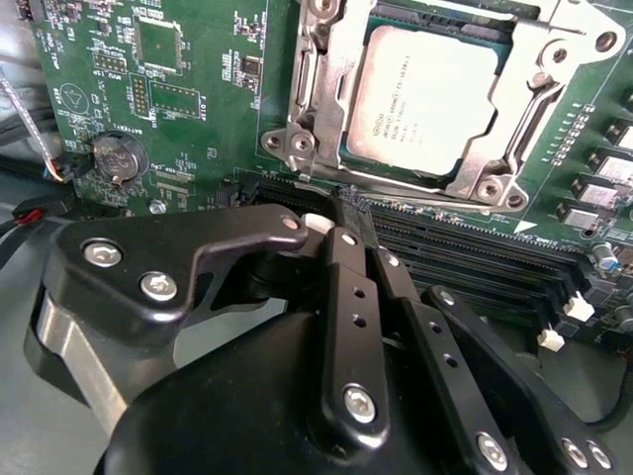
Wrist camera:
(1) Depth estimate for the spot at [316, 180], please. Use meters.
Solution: Approximately 0.156 meters.
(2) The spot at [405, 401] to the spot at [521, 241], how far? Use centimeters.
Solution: I'd say 10.7 centimeters.
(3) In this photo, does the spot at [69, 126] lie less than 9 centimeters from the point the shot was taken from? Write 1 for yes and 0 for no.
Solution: 0
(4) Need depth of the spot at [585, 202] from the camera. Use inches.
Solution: It's 5.4 inches away.
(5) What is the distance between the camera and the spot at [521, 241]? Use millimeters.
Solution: The camera is 156 millimeters from the spot at [521, 241].
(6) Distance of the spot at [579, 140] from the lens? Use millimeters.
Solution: 129 millimeters.
